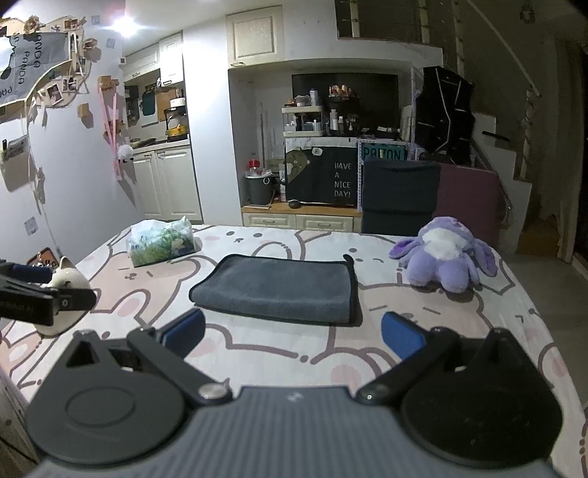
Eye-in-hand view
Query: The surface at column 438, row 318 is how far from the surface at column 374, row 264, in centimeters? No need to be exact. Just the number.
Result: 20
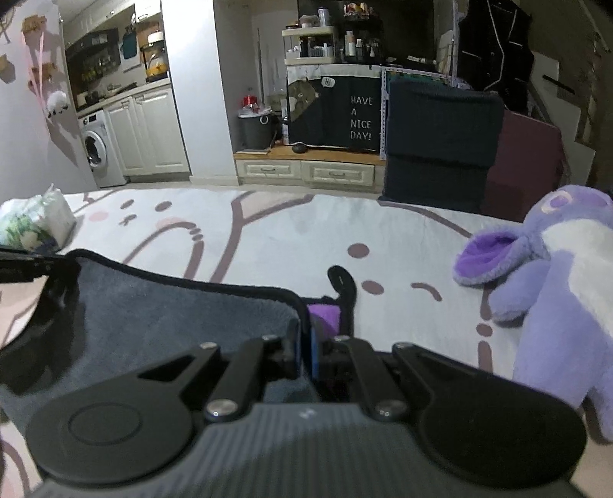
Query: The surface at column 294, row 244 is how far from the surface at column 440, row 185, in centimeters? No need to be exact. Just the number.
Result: 79
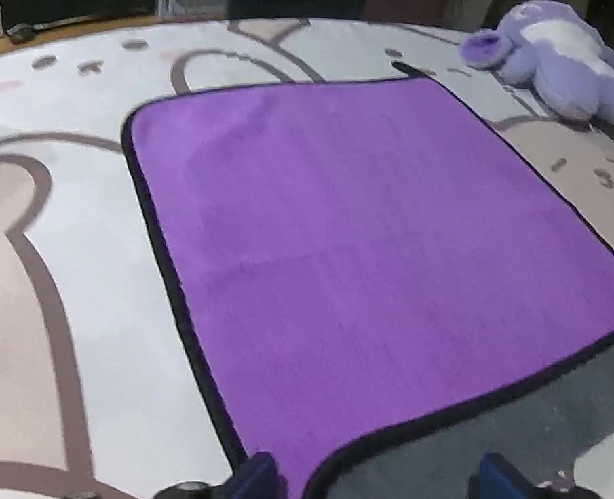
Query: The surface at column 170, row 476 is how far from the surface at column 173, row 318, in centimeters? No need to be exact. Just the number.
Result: 7
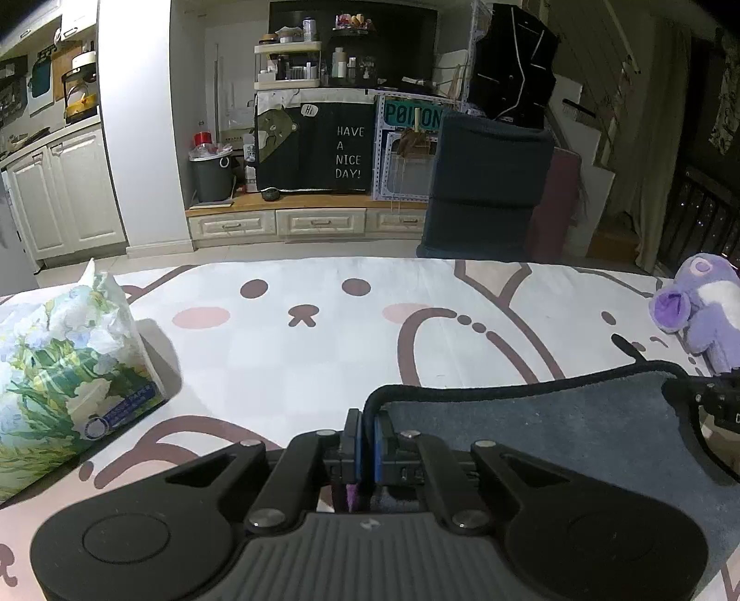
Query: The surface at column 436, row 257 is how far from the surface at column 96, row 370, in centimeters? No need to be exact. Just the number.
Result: 94
